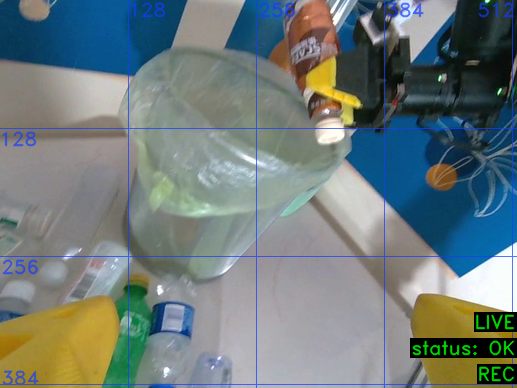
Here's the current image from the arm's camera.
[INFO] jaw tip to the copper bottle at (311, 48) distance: 32 cm
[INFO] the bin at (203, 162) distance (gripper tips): 23 cm
